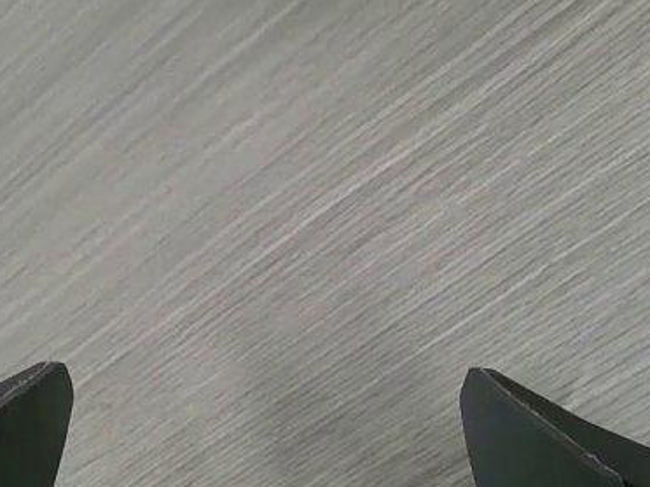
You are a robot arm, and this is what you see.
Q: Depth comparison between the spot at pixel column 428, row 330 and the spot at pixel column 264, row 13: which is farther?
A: The spot at pixel column 264, row 13.
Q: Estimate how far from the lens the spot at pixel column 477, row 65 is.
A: 0.254 m.
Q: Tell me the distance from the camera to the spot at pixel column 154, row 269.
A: 0.274 m.
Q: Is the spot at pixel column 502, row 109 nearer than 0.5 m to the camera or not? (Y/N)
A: Y.
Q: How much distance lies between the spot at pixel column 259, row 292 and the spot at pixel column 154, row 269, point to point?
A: 0.050 m.
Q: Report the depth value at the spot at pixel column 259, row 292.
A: 0.253 m.
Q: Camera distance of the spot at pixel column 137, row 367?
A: 0.261 m.
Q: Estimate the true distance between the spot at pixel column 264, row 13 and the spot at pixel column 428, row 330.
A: 0.159 m.
